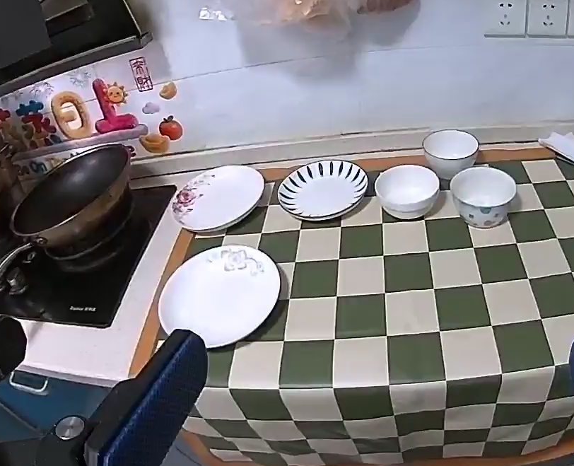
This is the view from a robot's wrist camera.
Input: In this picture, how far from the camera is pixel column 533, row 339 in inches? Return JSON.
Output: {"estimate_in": 20.6}
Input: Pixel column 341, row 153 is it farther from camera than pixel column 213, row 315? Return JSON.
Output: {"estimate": true}
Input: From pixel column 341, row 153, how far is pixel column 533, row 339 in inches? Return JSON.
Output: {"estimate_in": 23.2}
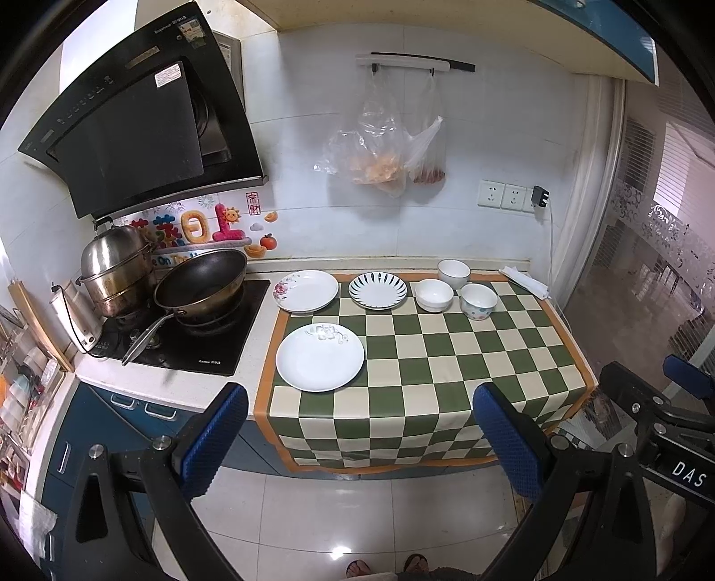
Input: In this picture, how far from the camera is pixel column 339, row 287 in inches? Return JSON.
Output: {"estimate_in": 35.0}
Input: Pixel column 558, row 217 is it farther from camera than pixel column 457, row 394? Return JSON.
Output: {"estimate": true}
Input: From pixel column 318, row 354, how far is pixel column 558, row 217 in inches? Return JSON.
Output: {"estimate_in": 38.0}
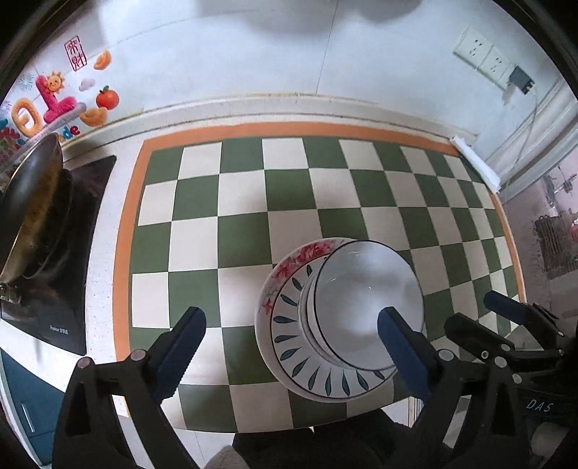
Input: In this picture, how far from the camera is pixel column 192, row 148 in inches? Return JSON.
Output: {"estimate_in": 14.2}
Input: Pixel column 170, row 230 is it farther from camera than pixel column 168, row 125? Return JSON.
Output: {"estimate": false}
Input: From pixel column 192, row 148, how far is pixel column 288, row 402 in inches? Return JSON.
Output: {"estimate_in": 17.5}
